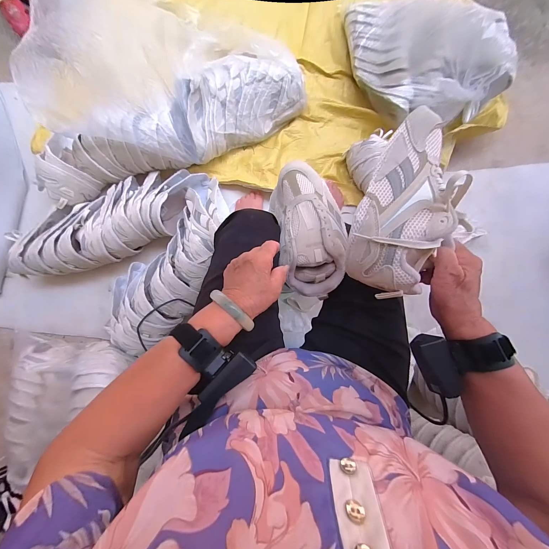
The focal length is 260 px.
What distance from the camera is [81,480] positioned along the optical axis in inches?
7.30

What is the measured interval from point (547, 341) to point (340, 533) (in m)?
1.332

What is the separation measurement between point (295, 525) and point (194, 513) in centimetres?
6.7

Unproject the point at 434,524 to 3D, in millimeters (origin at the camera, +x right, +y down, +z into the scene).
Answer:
(109, 172, 178)

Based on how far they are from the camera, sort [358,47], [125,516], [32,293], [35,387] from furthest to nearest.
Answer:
[358,47] → [32,293] → [35,387] → [125,516]

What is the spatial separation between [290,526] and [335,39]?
1294mm

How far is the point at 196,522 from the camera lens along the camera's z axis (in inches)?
6.21

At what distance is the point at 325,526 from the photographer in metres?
0.167

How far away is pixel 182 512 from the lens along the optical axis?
15.9 cm

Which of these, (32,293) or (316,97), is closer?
(32,293)

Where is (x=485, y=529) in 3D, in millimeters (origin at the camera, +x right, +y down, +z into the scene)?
(148, 179, 183)

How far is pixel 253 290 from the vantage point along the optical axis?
0.299 metres

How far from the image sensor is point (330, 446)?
22.1 centimetres

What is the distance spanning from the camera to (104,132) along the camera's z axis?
0.644 m

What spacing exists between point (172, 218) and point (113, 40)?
0.463m

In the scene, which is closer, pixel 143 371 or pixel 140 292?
pixel 143 371

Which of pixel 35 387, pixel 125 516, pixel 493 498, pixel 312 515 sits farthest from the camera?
pixel 35 387

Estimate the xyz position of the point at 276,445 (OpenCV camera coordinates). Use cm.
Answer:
(0.1, 14.2, 21.1)

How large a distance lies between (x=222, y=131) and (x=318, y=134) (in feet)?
1.105

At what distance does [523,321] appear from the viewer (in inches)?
43.96

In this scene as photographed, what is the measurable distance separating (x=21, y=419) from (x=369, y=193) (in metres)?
0.896

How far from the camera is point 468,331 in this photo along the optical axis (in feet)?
0.966

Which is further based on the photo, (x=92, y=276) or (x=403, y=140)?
(x=92, y=276)
